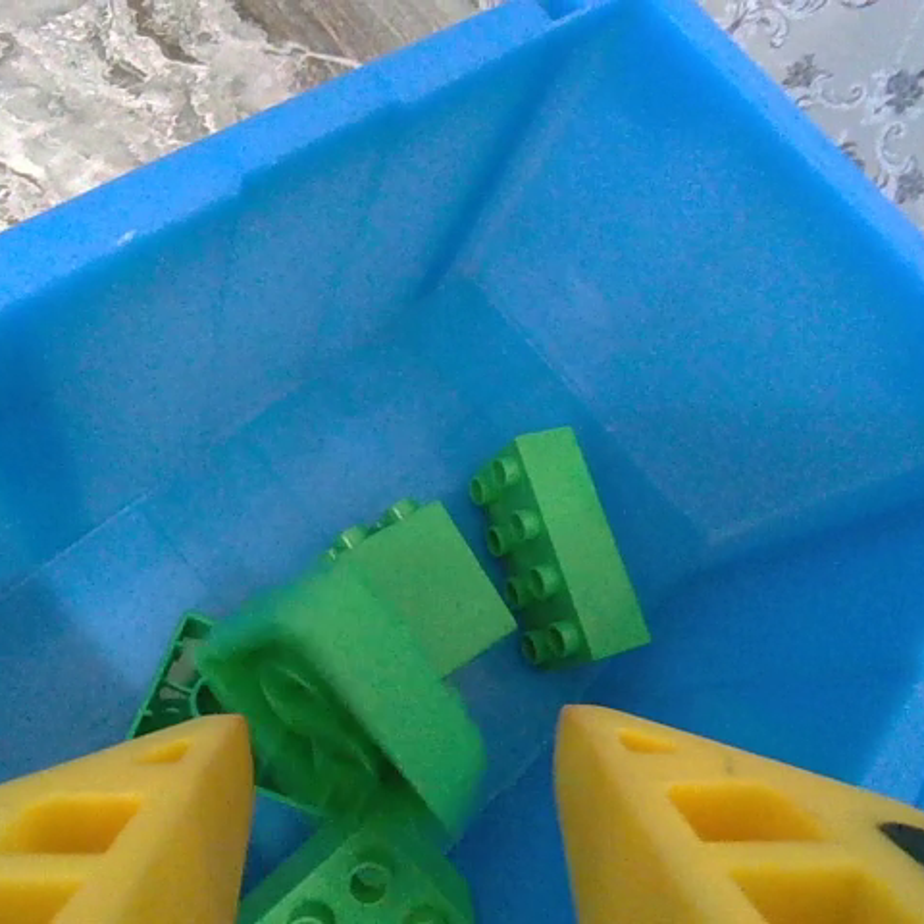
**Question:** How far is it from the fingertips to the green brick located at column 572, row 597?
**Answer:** 4.5in

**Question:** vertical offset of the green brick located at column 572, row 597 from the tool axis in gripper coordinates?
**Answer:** down by 1.8in

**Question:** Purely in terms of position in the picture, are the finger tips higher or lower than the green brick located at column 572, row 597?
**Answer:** lower

